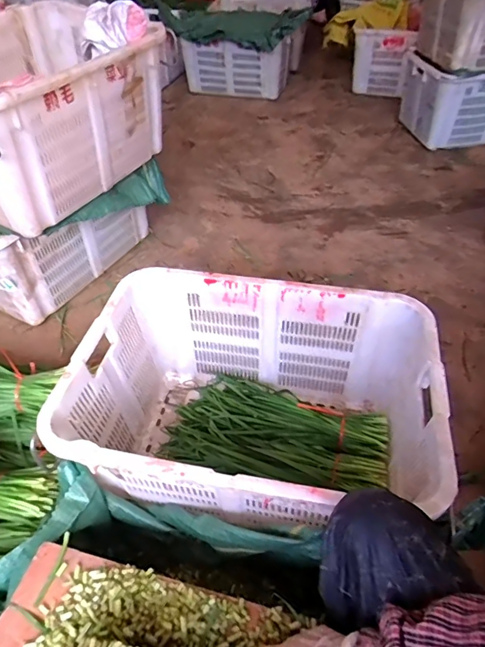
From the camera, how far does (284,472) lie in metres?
0.921

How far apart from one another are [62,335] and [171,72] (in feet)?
6.356

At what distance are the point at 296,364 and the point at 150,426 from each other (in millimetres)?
402

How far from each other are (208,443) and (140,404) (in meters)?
0.228

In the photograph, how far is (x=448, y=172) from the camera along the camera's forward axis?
193.0 centimetres

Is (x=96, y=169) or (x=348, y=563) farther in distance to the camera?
(x=96, y=169)

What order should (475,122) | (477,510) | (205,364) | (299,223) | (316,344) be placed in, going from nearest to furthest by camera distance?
(477,510) → (316,344) → (205,364) → (299,223) → (475,122)

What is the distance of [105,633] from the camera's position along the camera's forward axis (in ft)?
1.893

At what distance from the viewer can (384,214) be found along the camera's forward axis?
1720 mm

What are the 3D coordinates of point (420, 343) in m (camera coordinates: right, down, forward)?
(0.347, 0.039, 0.844)

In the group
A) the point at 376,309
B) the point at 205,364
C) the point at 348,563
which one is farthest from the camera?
the point at 205,364

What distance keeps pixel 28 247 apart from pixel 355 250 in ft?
3.470

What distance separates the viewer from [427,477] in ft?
2.266

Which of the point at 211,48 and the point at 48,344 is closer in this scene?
the point at 48,344

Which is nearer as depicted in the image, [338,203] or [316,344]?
[316,344]

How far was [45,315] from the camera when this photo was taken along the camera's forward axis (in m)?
1.369

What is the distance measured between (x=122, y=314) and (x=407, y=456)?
2.117 feet

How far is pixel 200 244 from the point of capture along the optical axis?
1.614 meters

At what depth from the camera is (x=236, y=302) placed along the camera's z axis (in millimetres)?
1005

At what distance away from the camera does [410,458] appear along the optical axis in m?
0.797

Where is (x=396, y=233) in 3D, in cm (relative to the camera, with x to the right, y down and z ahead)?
(58.0, -33.8, 163.2)

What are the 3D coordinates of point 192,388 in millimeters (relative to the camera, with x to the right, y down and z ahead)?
(-137, 177, 1185)

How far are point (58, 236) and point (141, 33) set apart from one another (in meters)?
0.585
